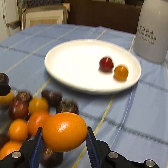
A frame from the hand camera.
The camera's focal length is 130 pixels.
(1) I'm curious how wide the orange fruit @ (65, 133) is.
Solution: About 1.5 in.
